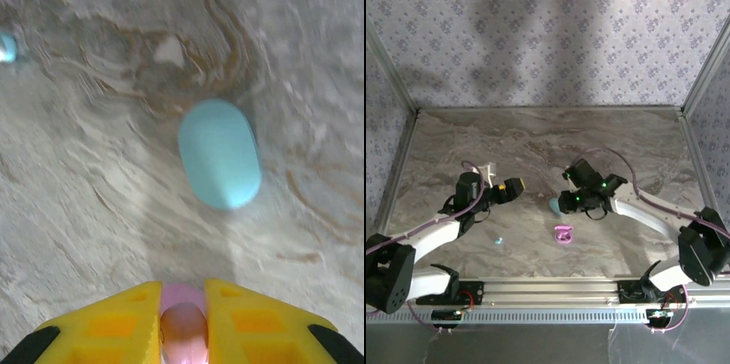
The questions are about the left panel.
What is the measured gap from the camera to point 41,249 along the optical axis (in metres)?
0.242

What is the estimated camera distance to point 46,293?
0.800 ft

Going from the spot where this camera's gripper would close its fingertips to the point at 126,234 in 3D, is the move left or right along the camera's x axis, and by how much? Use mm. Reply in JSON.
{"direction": "left", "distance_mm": 40}

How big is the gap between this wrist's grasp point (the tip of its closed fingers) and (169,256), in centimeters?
10.9

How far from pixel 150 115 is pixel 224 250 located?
10.0 centimetres

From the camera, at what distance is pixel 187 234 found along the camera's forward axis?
195 mm

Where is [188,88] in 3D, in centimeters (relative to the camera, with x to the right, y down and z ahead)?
(0.4, -5.9, 18.8)

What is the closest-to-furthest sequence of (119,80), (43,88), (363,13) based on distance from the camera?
(363,13)
(119,80)
(43,88)

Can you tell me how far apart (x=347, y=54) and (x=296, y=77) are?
0.027 m

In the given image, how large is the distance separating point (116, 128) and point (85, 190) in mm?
52

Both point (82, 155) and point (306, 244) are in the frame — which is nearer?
point (306, 244)

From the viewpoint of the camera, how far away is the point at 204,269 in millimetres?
193

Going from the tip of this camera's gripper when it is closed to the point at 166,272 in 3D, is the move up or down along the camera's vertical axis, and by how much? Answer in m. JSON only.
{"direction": "down", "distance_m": 0.027}

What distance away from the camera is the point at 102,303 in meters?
0.075

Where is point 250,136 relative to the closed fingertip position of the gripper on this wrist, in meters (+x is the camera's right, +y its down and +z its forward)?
(0.035, -0.059, 0.059)

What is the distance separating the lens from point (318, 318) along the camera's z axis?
0.067 meters

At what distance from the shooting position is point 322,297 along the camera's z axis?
0.168 m

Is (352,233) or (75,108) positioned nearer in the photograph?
(352,233)

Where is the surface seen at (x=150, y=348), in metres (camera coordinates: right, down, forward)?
(-0.007, 0.037, 0.066)

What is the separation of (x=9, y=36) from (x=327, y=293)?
289 millimetres

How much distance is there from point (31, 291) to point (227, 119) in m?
0.219

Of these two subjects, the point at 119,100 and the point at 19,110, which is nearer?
the point at 119,100

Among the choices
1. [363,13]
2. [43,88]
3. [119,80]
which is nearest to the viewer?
[363,13]

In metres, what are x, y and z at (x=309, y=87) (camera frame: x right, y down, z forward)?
(0.070, -0.053, 0.163)

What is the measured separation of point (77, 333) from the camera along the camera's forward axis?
6.2 cm

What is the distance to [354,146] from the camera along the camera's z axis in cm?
15.7

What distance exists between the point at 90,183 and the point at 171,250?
0.078 meters
